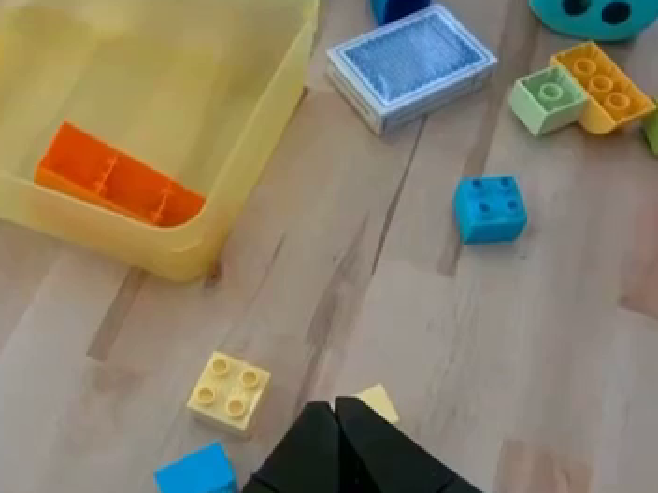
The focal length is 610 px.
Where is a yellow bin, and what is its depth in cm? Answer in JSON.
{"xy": [154, 58], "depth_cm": 41.8}
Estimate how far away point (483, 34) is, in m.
0.422
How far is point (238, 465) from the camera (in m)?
0.299
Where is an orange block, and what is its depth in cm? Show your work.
Position in the image: (92, 172)
Opposite edges: (109, 208), (133, 160)
Apparent span = sqrt((133 - 109)^2 + (208 - 160)^2) = 54 px
Actual span: about 2.9 cm
Depth = focal length * actual span / apparent span = 610 * 2.9 / 54 = 32.8 cm
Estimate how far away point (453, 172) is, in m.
0.372
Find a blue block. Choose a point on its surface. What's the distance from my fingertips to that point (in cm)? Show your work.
Where the fingertips would meet: pixel (334, 423), depth: about 11.0 cm
Blue block: pixel (490, 210), depth: about 33.2 cm
Ahead = object depth - fingertip depth = 33.2 - 11.0 = 22.2 cm
Right of the fingertips: about 10.7 cm
Down from the fingertips: about -7.8 cm
Distance = sqrt(ahead^2 + right^2 + down^2) = sqrt(22.2^2 + 10.7^2 + (-7.8)^2) = 25.8 cm
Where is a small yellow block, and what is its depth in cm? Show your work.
Position in the image: (228, 389)
Opposite edges: (216, 425), (240, 360)
Apparent span = sqrt((240 - 216)^2 + (425 - 360)^2) = 69 px
Actual span: about 3.4 cm
Depth = focal length * actual span / apparent span = 610 * 3.4 / 69 = 30.1 cm
